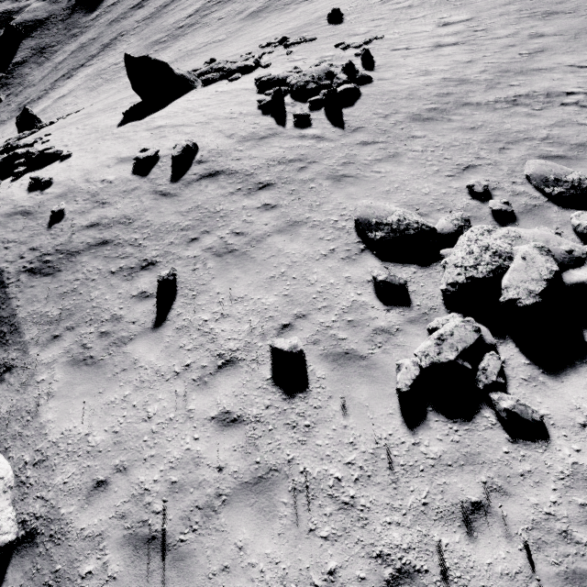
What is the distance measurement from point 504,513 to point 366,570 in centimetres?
205

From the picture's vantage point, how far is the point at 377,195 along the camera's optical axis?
27.1ft

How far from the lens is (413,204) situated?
786 centimetres

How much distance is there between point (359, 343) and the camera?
5730 mm

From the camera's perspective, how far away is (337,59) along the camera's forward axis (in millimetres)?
15695

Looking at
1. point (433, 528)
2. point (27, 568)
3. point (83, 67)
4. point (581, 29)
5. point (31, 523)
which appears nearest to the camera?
point (433, 528)

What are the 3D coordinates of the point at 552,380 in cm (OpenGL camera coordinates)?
(435, -145, -493)

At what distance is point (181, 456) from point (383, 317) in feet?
14.8

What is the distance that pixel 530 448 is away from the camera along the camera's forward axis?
4387mm

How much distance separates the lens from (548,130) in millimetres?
8992

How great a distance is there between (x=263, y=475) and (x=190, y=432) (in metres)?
1.54

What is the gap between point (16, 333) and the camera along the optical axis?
773 centimetres

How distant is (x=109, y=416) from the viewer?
18.8 ft

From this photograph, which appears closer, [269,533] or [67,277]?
[269,533]

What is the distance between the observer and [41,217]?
10.4m

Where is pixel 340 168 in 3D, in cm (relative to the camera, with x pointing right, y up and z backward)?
(149, 395, -926)

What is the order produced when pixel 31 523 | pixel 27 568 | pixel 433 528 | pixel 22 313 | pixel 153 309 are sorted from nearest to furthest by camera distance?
pixel 433 528 → pixel 27 568 → pixel 31 523 → pixel 153 309 → pixel 22 313

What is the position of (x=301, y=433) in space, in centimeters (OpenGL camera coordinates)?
(13, -238, -499)

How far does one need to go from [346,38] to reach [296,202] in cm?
1660

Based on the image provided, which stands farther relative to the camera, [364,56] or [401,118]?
[364,56]

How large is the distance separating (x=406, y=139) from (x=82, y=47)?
9674cm

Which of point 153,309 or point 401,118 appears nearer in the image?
point 153,309

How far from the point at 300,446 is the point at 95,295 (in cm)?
666
